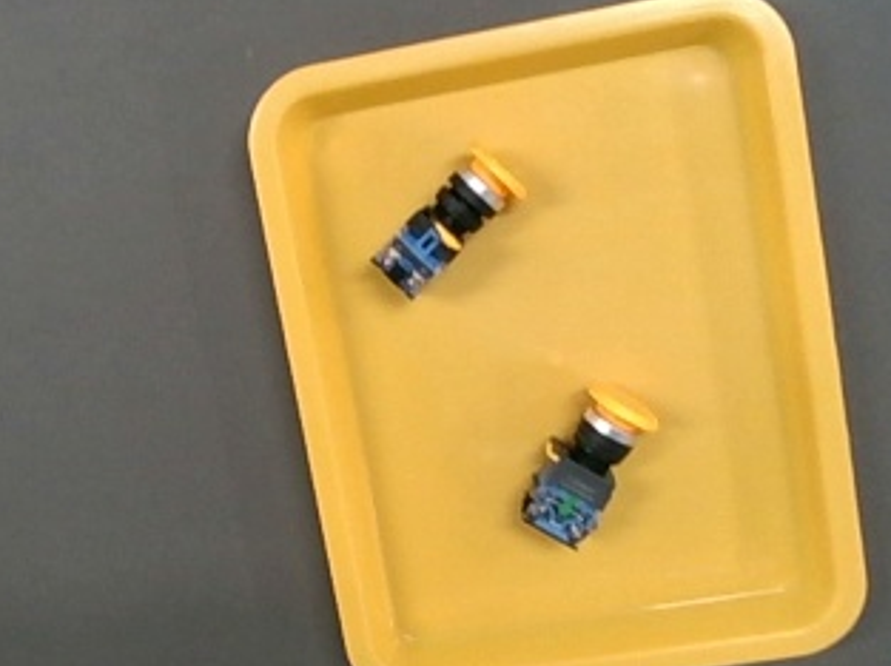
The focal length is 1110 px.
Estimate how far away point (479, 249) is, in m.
0.57
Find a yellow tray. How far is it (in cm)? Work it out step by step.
Position in the image: (656, 266)
Opposite edges: (297, 397), (831, 309)
Span in the image = √((831 − 297)² + (397 − 309)²) = 541 px
Actual span ≈ 26.6 cm
Depth = focal length × actual span ÷ span in the image = 1110 × 26.6 ÷ 541 = 54.6 cm
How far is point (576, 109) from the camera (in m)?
0.56
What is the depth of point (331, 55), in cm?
56.9
